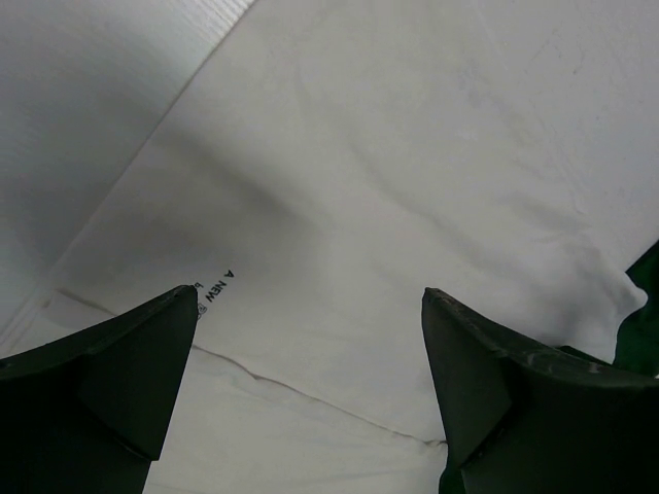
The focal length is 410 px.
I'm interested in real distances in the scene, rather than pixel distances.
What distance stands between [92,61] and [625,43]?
0.30m

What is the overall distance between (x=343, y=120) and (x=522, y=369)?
0.17m

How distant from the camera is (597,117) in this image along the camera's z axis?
266 millimetres

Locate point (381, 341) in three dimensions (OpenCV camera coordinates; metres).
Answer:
(0.045, 0.068, 0.303)

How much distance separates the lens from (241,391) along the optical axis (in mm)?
283

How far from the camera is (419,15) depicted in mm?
199

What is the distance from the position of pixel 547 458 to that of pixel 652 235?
380 mm

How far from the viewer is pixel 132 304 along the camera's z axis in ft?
0.74

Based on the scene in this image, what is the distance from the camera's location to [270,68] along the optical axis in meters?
0.19

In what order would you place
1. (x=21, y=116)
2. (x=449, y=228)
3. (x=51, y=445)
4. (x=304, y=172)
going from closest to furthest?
(x=51, y=445)
(x=21, y=116)
(x=304, y=172)
(x=449, y=228)

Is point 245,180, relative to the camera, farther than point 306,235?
No

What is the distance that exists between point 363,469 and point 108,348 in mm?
357

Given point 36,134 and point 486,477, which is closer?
point 486,477

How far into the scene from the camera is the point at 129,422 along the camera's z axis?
0.10m

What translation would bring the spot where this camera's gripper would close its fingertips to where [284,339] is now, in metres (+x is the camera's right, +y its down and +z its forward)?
(-0.019, 0.042, 0.122)

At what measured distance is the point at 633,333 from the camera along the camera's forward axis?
1.289 ft

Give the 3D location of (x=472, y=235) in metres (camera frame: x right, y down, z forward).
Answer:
(0.105, -0.011, 0.280)

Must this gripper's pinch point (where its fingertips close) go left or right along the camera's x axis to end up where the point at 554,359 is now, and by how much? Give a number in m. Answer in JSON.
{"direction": "right", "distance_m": 0.052}

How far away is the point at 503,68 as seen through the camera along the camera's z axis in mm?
227

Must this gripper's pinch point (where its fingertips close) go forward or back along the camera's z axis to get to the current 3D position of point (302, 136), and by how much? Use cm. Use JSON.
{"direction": "forward", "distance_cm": 6.0}

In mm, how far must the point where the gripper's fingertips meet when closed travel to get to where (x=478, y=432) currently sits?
74

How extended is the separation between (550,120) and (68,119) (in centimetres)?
27.0

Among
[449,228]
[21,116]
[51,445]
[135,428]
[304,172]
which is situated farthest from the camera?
[449,228]

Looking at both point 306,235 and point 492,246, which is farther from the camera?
point 492,246

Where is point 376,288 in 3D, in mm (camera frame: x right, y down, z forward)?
(37, 26, 275)

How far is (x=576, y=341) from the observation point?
391 millimetres

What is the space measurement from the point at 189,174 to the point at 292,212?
59mm
